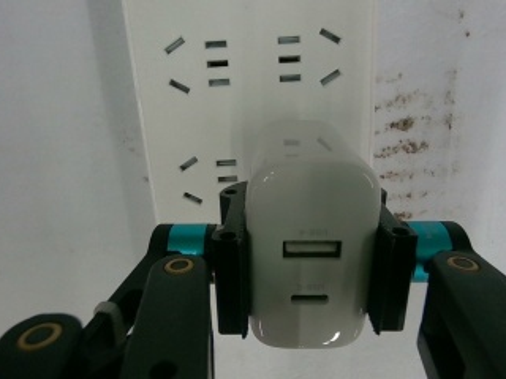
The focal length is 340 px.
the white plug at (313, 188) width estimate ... 30 mm
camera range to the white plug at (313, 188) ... 79 mm
